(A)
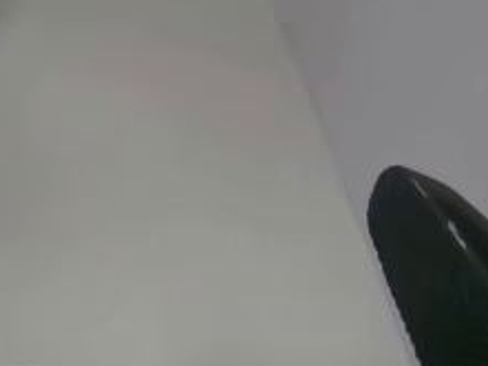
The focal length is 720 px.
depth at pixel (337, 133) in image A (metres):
0.52
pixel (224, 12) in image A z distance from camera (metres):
0.64
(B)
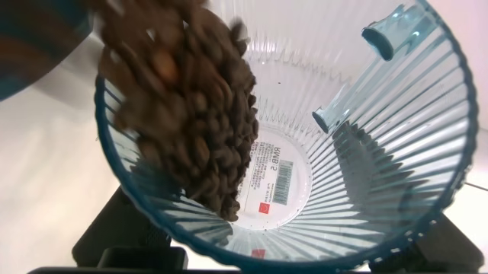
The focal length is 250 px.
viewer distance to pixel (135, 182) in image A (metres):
0.45
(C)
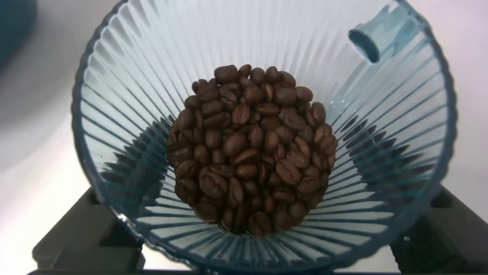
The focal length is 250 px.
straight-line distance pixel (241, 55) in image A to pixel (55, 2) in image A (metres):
0.16
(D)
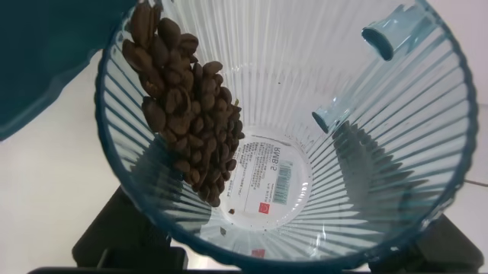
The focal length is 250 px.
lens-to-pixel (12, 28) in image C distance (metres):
0.18
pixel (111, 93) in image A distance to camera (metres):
0.52
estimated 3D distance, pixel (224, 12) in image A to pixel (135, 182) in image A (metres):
0.25
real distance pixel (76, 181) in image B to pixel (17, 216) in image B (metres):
0.06
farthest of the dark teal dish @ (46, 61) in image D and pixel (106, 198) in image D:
pixel (106, 198) in image D
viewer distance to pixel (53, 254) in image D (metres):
0.21
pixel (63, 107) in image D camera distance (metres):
0.19
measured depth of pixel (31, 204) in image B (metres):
0.19
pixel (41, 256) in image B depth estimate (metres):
0.23
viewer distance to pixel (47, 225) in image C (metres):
0.15
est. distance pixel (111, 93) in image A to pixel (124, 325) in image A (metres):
0.21
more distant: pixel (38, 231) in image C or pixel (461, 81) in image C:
pixel (461, 81) in image C
